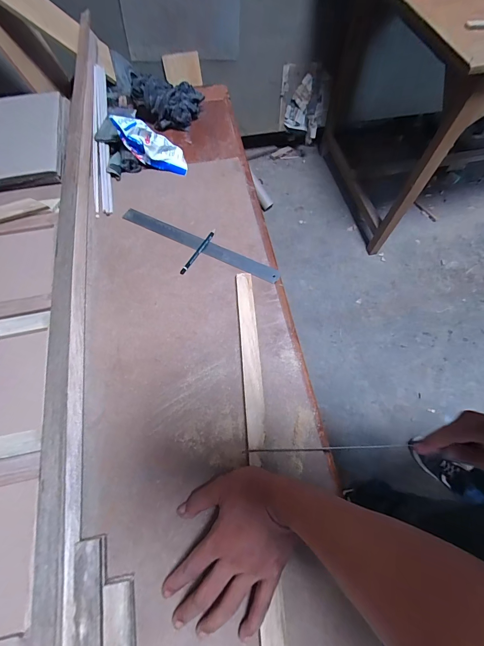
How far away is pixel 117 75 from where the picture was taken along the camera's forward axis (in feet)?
3.122

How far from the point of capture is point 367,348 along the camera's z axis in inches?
50.40

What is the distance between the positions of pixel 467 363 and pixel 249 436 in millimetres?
1278

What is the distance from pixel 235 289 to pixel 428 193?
1.708 meters

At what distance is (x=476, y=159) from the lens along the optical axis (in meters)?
1.655

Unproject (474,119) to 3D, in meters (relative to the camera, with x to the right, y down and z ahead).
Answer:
(0.729, -0.637, 0.936)

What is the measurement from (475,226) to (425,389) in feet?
3.363

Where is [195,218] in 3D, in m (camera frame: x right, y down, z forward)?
(-0.090, -0.203, 0.578)

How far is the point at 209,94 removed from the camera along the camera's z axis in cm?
74.7

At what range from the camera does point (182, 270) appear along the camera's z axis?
0.525 metres

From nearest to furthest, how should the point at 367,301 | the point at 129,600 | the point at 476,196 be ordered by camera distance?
the point at 129,600, the point at 367,301, the point at 476,196

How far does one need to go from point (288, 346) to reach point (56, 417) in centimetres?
33.7

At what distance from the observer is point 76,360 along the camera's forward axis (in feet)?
1.441

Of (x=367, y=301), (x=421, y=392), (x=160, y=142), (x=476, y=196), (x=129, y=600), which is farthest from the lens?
(x=476, y=196)

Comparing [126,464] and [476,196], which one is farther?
[476,196]

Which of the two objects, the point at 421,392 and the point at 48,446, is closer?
the point at 48,446

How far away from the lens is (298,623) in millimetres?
327

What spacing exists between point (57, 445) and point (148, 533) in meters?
0.157

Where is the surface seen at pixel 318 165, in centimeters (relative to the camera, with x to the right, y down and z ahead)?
(45.0, -92.7, 175.9)

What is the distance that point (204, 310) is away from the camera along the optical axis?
19.62 inches

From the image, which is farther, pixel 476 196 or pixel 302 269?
pixel 476 196

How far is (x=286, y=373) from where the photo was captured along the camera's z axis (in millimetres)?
452
